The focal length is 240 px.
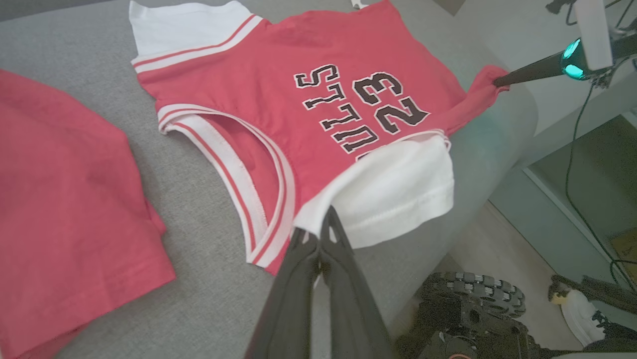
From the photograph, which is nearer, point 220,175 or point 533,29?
point 220,175

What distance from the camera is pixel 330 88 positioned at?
0.288m

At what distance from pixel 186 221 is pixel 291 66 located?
0.207m

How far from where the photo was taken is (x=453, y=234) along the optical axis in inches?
11.88

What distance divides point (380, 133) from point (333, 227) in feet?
0.717

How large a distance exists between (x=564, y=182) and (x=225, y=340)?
3.061 ft

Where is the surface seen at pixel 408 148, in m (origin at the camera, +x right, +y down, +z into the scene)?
(0.045, -0.021, 0.120)

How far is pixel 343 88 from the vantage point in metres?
0.295

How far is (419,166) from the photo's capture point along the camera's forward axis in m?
0.120

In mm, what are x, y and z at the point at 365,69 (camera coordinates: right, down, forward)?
(61, -160, 321)

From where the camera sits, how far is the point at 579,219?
69.4 centimetres

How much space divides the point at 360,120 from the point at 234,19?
0.198 meters

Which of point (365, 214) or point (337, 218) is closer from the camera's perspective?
point (337, 218)

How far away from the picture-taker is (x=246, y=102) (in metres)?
0.238

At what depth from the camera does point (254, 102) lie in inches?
9.51

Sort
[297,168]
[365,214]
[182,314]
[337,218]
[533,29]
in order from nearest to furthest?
1. [337,218]
2. [365,214]
3. [182,314]
4. [297,168]
5. [533,29]

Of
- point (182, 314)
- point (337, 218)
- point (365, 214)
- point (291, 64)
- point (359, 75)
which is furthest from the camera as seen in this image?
point (359, 75)

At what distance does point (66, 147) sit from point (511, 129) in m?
0.586

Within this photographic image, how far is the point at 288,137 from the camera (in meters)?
0.240

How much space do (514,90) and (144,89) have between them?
0.629 m

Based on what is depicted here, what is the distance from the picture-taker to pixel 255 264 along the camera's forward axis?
7.52 inches

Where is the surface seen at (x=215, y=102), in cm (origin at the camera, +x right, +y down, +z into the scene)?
(-9.8, -8.3, 22.9)

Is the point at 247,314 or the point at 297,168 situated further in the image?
the point at 297,168
